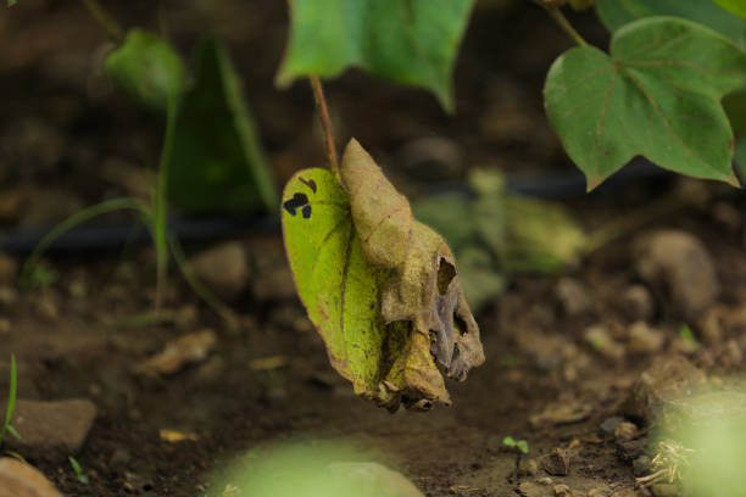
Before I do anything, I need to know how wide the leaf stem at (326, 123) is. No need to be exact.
Around 3 mm

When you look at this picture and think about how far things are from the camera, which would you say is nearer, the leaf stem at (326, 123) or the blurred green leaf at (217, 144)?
The leaf stem

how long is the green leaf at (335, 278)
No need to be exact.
Around 68 mm

